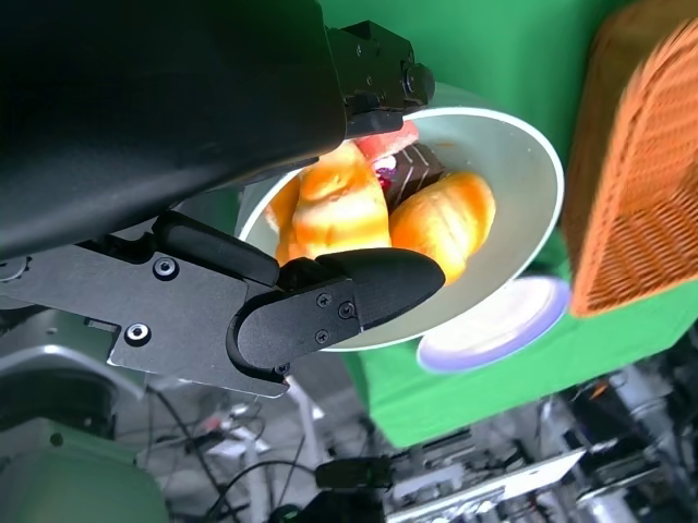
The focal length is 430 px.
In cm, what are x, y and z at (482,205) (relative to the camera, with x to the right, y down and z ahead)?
(8.1, -3.7, 27.4)

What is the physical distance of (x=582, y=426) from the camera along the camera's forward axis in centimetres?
291.9

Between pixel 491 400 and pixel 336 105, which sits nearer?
pixel 336 105

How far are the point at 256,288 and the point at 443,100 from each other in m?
0.13

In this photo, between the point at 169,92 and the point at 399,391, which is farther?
the point at 399,391

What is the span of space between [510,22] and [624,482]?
354.1 centimetres

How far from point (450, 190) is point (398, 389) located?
44.9 centimetres

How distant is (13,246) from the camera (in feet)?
0.21

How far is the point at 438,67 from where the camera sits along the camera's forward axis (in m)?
0.27

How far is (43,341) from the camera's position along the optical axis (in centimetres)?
32.8

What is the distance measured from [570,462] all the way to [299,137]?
6.440ft

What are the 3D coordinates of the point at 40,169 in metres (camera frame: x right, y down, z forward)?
(-0.045, -0.013, 0.060)

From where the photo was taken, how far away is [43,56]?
0.06 metres

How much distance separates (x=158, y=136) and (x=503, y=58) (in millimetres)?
264

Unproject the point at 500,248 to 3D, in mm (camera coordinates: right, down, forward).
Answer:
(108, -10, 323)

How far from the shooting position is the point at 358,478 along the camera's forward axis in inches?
13.67

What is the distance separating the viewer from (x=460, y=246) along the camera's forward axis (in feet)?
0.88

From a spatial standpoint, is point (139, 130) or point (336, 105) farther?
point (336, 105)

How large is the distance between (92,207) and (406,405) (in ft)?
2.27

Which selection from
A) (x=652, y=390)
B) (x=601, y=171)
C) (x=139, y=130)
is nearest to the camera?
(x=139, y=130)

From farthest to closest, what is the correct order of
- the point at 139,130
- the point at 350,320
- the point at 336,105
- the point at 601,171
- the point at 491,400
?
1. the point at 491,400
2. the point at 601,171
3. the point at 350,320
4. the point at 336,105
5. the point at 139,130

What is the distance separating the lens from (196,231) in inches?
4.14

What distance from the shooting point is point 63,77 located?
0.06 meters
